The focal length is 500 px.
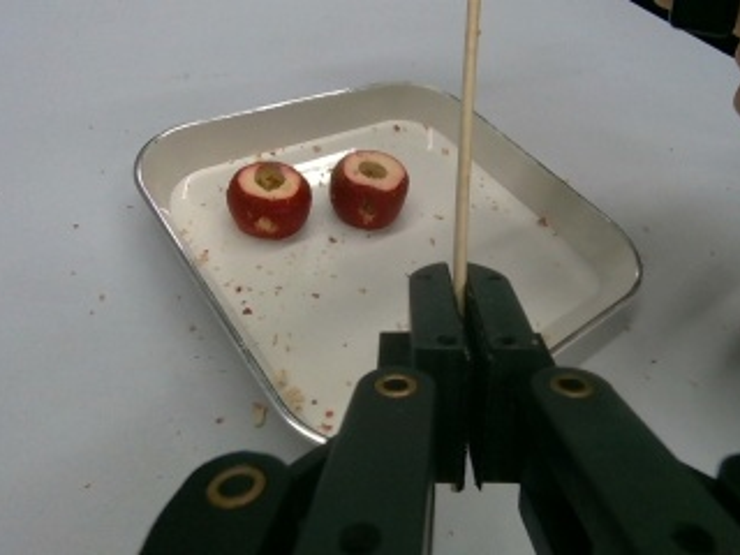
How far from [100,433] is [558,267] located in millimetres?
166

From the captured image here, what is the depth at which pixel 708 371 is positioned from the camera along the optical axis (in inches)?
6.98

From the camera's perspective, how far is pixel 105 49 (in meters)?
0.258

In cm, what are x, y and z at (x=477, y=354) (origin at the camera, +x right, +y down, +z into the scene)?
(1.7, 1.2, 7.8)

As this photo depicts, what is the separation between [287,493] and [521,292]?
147 millimetres

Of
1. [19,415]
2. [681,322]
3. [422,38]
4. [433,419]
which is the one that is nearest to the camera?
[433,419]

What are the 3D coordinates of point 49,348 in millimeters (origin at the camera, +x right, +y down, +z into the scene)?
(-92, 20, 150)

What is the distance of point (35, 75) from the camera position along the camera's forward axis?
236mm

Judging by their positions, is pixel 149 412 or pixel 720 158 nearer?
pixel 149 412

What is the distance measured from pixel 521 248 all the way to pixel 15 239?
18.3 centimetres

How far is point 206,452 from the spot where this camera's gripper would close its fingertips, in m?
0.076

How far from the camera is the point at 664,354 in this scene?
0.179 metres

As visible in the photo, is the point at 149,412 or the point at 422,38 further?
the point at 422,38

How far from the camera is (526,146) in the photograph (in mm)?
260

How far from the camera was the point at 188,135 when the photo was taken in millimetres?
197

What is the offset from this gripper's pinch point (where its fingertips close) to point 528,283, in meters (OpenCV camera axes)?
(0.044, -0.005, 0.077)

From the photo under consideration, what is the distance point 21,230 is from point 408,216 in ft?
0.448

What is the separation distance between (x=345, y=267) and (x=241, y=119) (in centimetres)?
7.9

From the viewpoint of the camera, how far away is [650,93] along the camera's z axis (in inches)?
12.92

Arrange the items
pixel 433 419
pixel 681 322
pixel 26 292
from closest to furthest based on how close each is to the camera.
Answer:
pixel 433 419 < pixel 26 292 < pixel 681 322

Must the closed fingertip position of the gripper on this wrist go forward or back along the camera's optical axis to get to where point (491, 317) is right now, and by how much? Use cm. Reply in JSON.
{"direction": "back", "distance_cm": 3.4}

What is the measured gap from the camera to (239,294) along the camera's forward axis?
16.8 cm

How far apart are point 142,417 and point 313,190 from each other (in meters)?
0.106

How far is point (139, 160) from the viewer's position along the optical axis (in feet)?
0.589

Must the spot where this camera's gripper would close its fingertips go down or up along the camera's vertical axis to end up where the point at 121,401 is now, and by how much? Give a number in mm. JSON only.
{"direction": "down", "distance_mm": 27}

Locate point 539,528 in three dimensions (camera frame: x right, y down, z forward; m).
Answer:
(0.023, 0.034, 0.065)

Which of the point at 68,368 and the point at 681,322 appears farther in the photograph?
the point at 681,322
